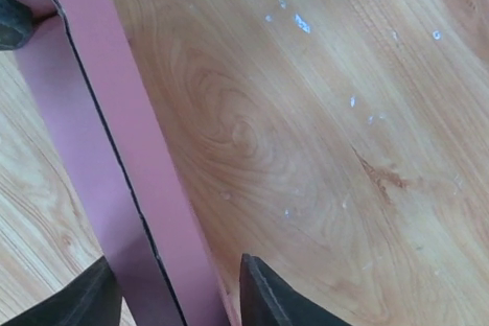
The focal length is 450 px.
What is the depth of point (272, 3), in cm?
17.7
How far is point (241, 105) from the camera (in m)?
0.188
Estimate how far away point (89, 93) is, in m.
0.108
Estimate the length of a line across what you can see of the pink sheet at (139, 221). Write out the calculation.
Actual size ~ 2.8 cm
Endpoints: (97, 238), (189, 202)
Apparent size = sqrt((189 - 97)**2 + (238 - 202)**2) = 99 px
